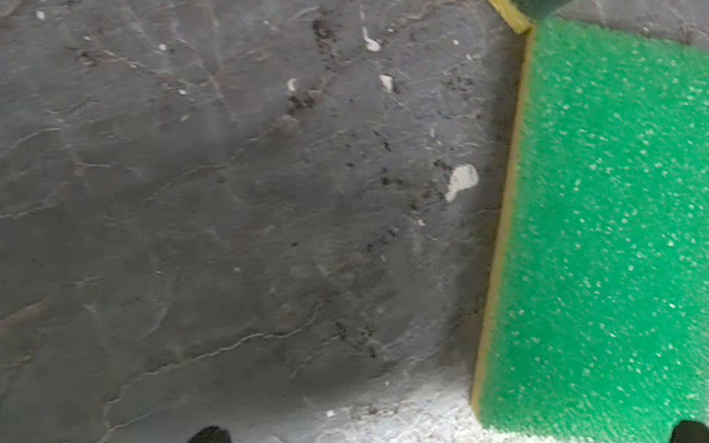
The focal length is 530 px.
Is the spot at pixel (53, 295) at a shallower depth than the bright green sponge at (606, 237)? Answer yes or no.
no
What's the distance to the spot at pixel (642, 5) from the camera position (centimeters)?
Somewhere near 16.4 cm.
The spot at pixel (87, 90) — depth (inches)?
Maybe 7.1 in.
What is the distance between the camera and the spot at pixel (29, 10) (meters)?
The depth is 0.181 m.
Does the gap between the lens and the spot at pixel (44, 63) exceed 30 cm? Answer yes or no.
no
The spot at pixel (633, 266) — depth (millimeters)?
About 147 mm from the camera.
